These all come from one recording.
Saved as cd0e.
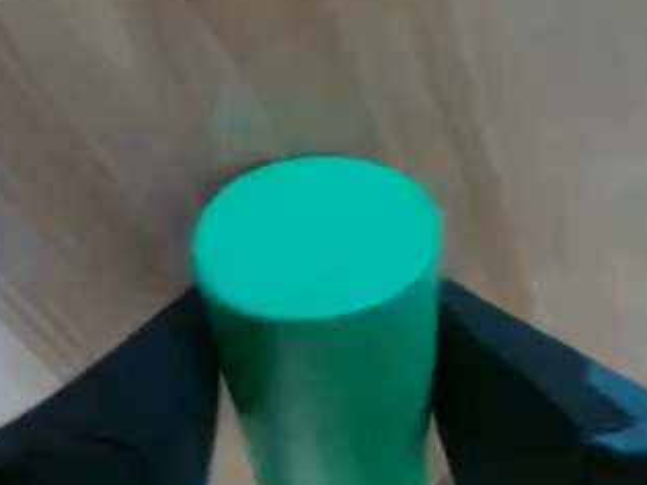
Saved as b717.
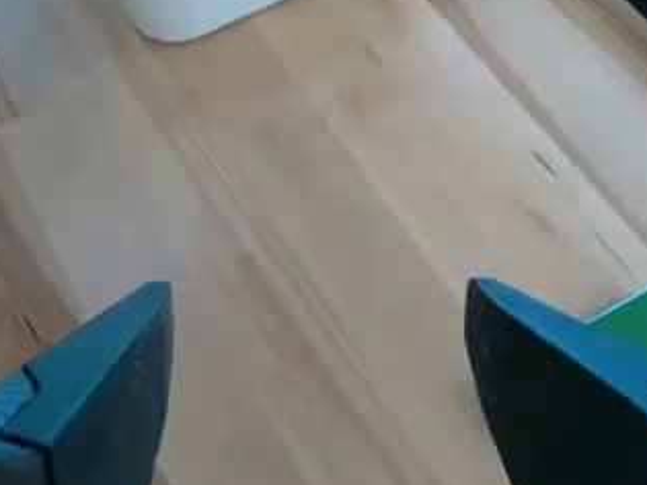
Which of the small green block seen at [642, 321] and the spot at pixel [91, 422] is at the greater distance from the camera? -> small green block seen at [642, 321]
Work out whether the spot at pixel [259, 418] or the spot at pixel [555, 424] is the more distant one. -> spot at pixel [259, 418]
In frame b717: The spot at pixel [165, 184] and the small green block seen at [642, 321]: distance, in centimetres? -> 20.4
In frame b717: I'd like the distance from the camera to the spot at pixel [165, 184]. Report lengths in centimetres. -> 29.1
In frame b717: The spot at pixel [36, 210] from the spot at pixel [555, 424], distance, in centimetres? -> 25.1
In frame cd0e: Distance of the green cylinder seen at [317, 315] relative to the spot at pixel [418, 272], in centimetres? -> 1.3
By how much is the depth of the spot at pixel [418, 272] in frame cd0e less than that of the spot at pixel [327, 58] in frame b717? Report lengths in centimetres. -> 24.8
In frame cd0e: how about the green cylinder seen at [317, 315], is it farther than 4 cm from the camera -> Yes.
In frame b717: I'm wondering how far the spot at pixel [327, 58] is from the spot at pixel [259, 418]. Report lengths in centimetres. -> 17.5
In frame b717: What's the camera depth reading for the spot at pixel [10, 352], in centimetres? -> 25.6
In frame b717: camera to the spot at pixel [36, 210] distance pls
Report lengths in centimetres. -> 27.9
